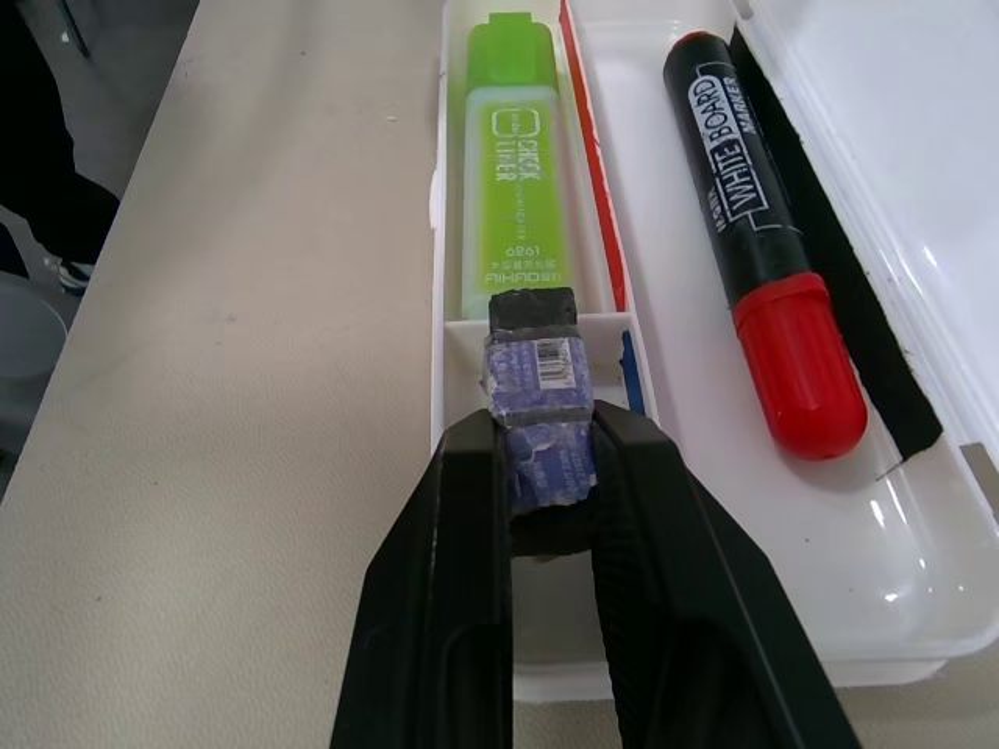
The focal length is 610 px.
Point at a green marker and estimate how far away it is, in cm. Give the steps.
Pixel: (515, 217)
Edges: (465, 166), (558, 166)
Size in the image = 558 - 465 = 93 px
Real size ≈ 2.1 cm
Depth = focal length · real size / size in the image = 610 · 2.1 / 93 = 13.8 cm
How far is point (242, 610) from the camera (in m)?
0.109
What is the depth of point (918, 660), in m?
0.095
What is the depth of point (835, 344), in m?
0.114
